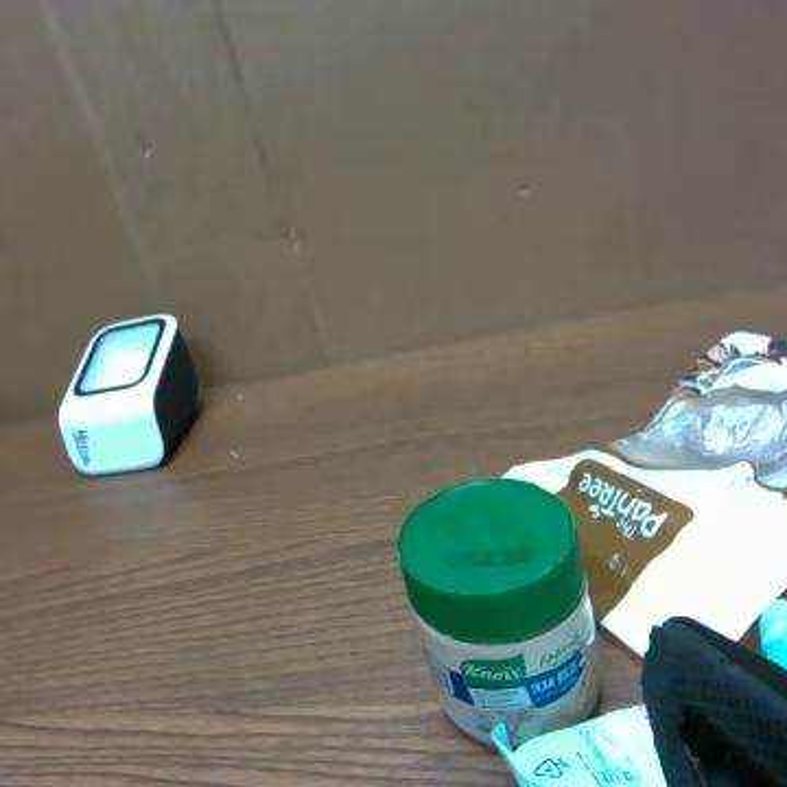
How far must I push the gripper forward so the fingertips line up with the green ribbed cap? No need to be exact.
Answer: 14cm
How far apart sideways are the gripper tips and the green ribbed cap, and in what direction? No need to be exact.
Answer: Right: 6cm
